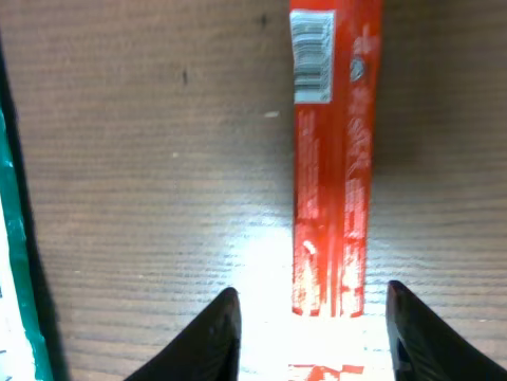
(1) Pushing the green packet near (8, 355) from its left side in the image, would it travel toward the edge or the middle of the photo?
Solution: the middle
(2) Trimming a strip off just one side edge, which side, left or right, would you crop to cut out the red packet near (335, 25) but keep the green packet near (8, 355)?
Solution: right
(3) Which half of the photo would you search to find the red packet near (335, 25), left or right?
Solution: right
